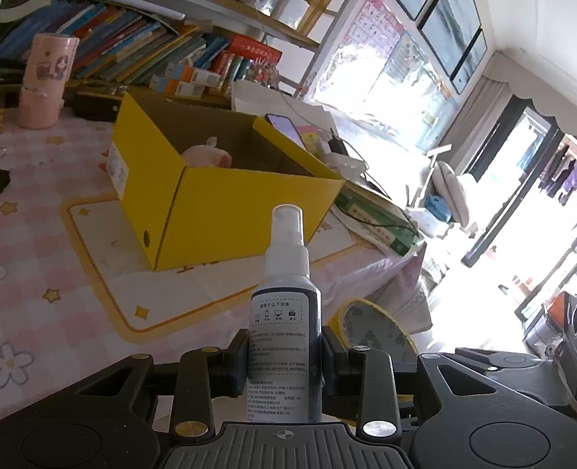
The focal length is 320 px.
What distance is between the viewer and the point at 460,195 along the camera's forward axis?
2.920 m

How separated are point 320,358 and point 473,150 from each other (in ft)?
13.430

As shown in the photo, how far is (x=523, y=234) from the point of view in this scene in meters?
3.466

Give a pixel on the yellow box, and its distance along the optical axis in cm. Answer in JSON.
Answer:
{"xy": [217, 185], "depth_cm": 28.5}

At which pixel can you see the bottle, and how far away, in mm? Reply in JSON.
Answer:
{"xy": [286, 331], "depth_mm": 126}

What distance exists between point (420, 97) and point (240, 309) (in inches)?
101.86

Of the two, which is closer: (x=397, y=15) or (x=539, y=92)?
(x=397, y=15)

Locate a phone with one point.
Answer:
(286, 129)

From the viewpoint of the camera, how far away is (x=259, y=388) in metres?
0.118

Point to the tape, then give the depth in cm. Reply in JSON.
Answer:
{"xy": [372, 331], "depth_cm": 24.0}

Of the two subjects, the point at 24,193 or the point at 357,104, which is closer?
the point at 24,193

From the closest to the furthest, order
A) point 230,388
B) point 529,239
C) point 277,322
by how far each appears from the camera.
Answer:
1. point 230,388
2. point 277,322
3. point 529,239

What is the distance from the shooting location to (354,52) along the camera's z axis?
1493 millimetres

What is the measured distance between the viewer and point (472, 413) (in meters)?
0.056

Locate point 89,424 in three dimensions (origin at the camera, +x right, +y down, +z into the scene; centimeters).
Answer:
(-4.4, 4.1, 5.1)

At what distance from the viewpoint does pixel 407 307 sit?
963 mm

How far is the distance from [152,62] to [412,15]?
5.355 feet

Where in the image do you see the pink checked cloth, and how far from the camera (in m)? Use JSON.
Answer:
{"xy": [19, 254], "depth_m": 0.227}

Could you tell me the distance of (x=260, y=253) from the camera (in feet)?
1.344

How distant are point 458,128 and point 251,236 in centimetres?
383.8

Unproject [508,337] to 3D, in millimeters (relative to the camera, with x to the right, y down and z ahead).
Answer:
(2357, 1051, 2718)

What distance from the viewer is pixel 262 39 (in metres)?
1.080

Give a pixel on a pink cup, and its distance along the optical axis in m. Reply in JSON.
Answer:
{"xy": [45, 82], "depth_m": 0.370}
